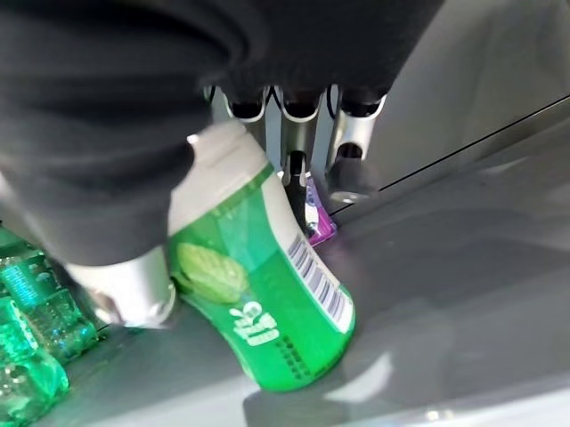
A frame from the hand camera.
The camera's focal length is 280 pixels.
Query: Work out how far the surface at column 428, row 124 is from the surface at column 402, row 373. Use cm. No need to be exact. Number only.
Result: 33
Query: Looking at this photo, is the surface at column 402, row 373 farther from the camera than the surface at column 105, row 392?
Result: no
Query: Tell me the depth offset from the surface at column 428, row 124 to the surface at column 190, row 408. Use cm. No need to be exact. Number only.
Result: -22
